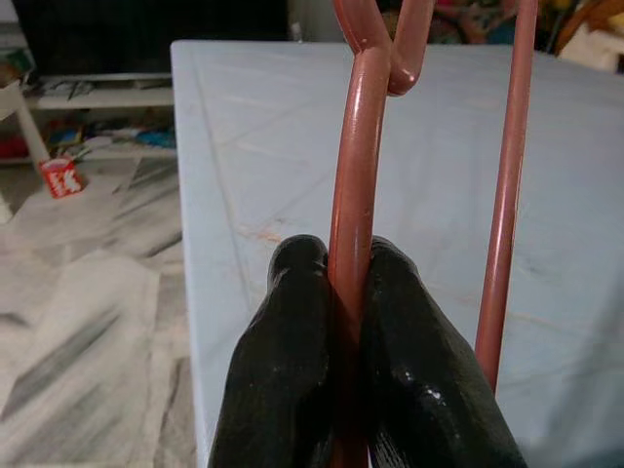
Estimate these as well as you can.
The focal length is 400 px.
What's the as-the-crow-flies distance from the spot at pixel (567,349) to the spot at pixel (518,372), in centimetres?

roughly 3.6 cm

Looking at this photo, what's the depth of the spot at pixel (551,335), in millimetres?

Its depth is about 207 mm.

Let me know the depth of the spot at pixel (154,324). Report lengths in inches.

42.5 in.

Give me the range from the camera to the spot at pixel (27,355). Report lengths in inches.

About 40.7 in.

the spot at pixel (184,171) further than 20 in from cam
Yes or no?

No

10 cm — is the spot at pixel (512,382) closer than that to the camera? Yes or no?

No

